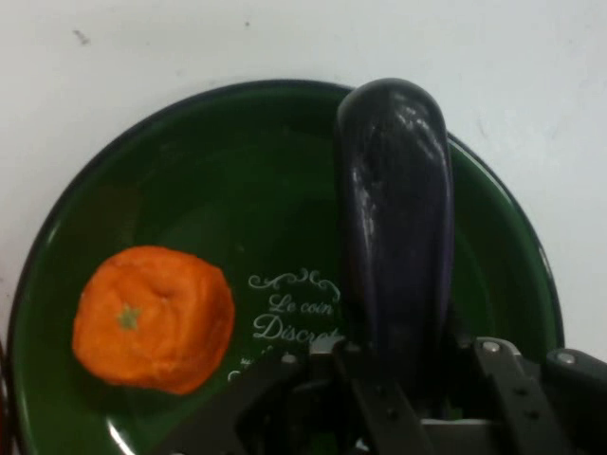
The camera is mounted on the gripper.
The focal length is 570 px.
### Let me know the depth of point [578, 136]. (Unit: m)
0.259 metres

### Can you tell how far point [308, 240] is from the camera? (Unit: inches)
9.9 inches

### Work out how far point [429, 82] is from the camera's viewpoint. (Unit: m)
0.264 metres

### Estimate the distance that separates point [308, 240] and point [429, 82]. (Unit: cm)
9.2 centimetres

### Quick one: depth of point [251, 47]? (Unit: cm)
26.8 centimetres

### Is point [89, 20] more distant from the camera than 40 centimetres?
nope

